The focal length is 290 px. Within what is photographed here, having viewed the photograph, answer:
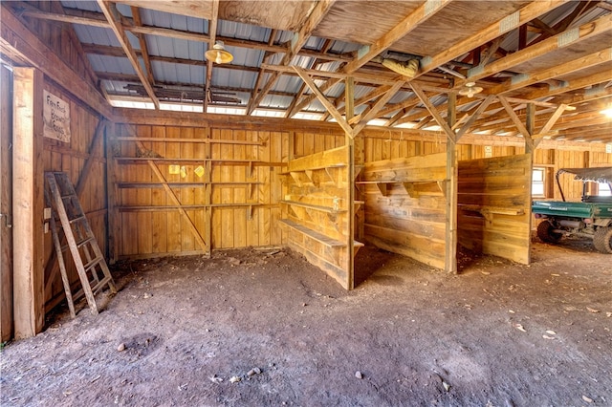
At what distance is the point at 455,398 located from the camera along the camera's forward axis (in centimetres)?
189

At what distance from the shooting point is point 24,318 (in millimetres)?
2580

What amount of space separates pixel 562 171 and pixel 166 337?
28.6ft

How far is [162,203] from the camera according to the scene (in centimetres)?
552

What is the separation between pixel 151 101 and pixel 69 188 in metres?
2.72

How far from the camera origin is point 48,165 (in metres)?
3.11

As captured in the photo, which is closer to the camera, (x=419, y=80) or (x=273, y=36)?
(x=273, y=36)

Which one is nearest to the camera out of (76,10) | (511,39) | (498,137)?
(76,10)

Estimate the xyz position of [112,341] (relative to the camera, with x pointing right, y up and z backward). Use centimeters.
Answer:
(-169, -120, -256)

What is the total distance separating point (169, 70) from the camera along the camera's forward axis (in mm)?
4605

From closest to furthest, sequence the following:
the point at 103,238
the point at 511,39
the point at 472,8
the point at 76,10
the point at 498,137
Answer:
the point at 472,8, the point at 76,10, the point at 511,39, the point at 103,238, the point at 498,137

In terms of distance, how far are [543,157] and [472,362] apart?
943cm

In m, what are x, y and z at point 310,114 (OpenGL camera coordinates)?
(0.10, 2.00, -6.57)

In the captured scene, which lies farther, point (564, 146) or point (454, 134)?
point (564, 146)

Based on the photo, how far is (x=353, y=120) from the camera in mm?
3818

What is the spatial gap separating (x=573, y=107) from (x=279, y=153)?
17.3 feet

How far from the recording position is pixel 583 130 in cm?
788

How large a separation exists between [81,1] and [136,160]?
9.05 ft

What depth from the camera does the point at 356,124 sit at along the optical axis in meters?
3.84

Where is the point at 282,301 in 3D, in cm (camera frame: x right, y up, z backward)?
(-28, -116, -347)

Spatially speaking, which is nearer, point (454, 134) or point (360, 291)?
point (360, 291)

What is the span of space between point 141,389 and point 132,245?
4.01 metres

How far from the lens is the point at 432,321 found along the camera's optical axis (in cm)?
296
